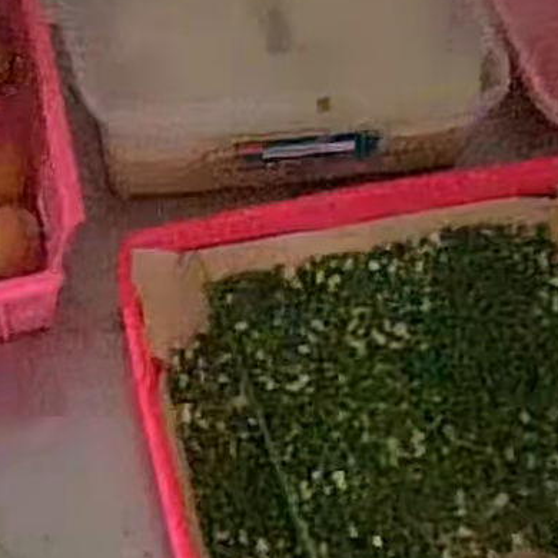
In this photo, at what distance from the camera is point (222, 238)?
0.684m

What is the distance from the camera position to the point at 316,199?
70.6cm

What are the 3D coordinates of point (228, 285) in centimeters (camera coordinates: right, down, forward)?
(-3.4, 0.4, 67.6)

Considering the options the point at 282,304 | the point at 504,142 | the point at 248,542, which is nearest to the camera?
the point at 248,542

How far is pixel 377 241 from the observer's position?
0.704 metres

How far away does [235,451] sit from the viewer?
2.075 ft

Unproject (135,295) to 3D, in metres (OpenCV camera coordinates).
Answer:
(-0.090, 0.010, 0.640)

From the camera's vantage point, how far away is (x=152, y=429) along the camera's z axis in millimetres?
625

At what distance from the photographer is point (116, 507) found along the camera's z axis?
0.614 m

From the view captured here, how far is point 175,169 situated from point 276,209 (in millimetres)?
76

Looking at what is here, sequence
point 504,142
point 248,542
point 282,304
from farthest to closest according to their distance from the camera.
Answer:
point 504,142 > point 282,304 > point 248,542

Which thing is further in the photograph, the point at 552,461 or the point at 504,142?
the point at 504,142

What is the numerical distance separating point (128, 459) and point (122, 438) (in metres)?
0.013

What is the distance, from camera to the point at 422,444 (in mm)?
653

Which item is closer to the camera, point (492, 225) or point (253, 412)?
point (253, 412)

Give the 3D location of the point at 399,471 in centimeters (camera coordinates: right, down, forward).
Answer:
(7.3, 11.7, 64.2)

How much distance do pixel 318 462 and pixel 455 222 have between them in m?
0.198

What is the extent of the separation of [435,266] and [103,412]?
0.800ft

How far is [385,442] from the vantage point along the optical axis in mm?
651

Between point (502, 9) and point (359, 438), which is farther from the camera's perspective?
point (502, 9)

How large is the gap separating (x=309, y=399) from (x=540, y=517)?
152mm

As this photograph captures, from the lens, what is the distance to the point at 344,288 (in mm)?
691

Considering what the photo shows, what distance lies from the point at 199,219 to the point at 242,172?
4.4cm
